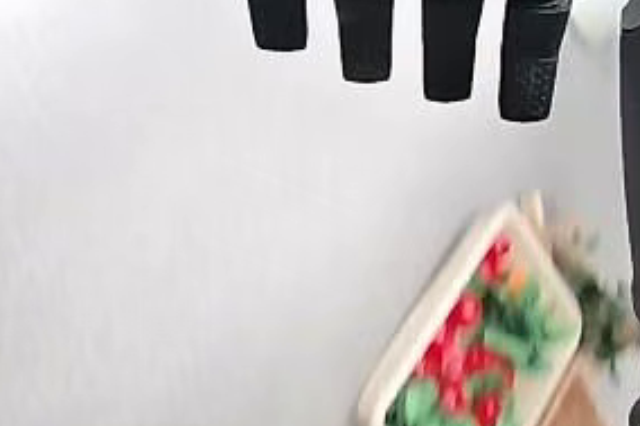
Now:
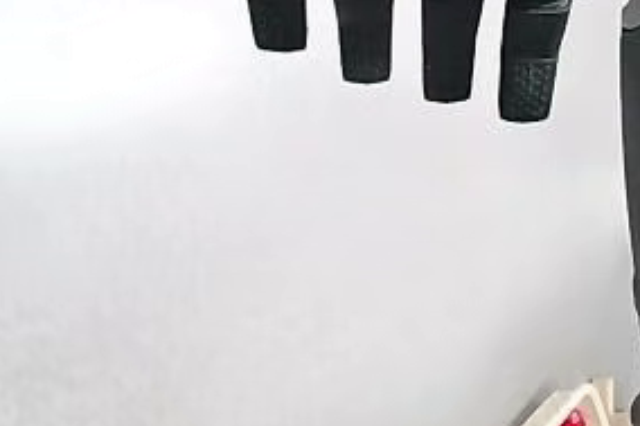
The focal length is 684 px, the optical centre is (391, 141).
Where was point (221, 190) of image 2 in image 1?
out of view
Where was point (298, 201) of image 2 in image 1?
[109, 109]
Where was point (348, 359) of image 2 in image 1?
[226, 255]
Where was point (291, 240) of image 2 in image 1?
[114, 152]
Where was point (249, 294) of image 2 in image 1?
[76, 223]
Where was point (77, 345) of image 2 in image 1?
out of view
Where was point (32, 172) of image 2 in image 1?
out of view
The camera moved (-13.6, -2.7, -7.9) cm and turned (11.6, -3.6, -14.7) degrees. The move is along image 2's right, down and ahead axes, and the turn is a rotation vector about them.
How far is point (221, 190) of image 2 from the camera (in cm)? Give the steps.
Same point in image 1: out of view, so can't triangulate
Depth by eye: about 72.0 cm
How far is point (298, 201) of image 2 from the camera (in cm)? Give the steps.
Same point in image 1: (109, 109)
Lens distortion: small
With the camera's turn undone = (109, 109) rotated by (-11.6, 3.6, 14.7) degrees = (157, 182)
Shift in x = 157 - 298 = -141 px
Pixels from centre = 157 - 391 = -234 px
Depth = (focal length * move right - pixels from centre * move ahead) / shift = (684 * (-13.6) - (-234) * (-7.9)) / (-141) = (-9302.4 - 1848.6) / (-141) = -11151 / (-141) = 79.1 cm
